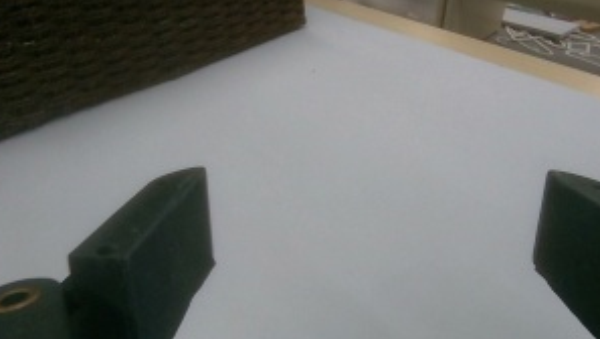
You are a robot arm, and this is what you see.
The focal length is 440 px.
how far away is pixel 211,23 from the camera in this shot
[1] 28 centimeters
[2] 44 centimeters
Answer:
2
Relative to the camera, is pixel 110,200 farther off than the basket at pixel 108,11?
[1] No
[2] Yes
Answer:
1
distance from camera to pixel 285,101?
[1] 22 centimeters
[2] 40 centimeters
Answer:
2
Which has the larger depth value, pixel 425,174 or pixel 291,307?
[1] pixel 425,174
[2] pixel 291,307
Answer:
1
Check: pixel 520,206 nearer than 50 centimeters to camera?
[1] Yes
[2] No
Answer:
1
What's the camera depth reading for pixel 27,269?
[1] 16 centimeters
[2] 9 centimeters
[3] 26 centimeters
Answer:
3
